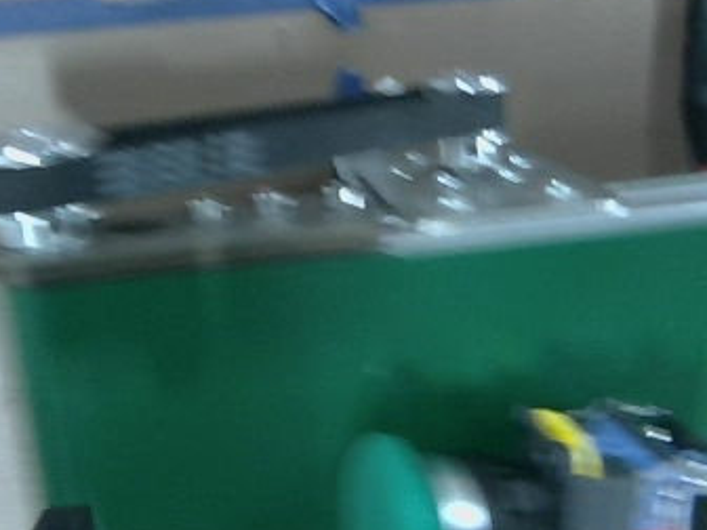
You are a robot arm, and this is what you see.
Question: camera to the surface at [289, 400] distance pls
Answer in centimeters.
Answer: 22.8 centimeters

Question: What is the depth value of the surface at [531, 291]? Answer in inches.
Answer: 9.1 inches

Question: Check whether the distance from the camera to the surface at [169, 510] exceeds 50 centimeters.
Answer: No

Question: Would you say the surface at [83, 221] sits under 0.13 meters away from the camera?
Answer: No

